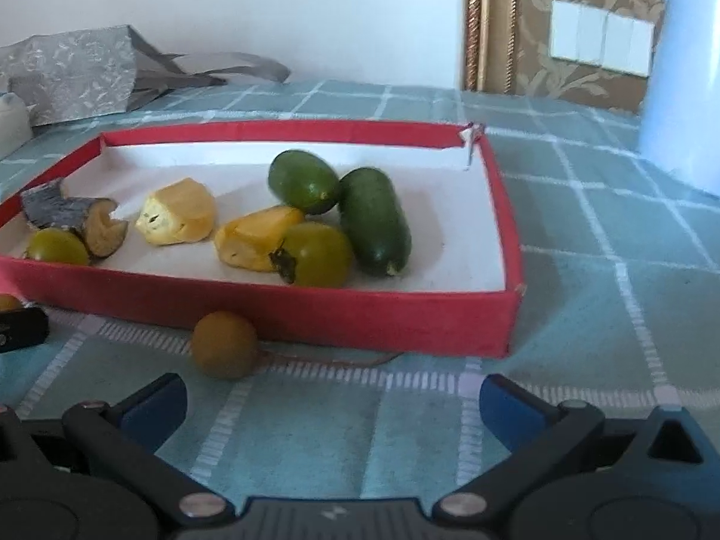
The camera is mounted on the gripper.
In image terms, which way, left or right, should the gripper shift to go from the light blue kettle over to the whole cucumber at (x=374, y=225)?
left
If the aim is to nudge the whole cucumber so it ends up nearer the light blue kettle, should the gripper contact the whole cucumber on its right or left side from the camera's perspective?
left
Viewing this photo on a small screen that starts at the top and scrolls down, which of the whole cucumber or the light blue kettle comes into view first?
the light blue kettle
